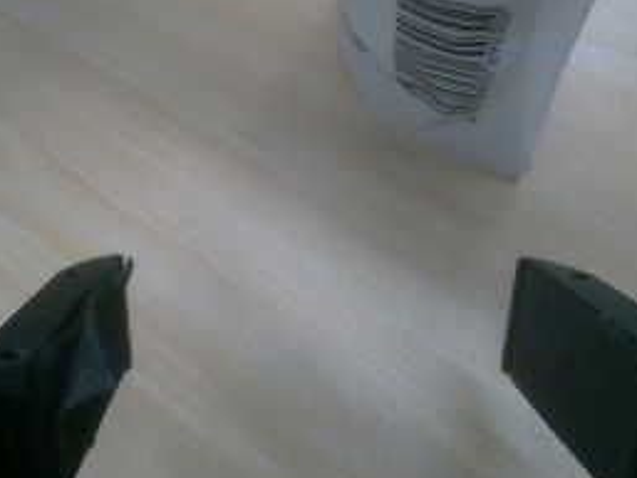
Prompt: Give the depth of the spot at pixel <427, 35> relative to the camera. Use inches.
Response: Roughly 5.0 inches from the viewpoint.

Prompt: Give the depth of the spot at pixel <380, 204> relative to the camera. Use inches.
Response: Roughly 5.8 inches from the viewpoint.

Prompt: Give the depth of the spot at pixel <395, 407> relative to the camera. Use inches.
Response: Roughly 4.8 inches from the viewpoint.

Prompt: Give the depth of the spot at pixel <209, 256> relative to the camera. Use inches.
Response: Roughly 5.6 inches from the viewpoint.

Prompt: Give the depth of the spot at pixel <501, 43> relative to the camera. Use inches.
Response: Roughly 4.8 inches from the viewpoint.

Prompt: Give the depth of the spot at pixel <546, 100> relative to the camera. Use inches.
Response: Roughly 5.3 inches from the viewpoint.

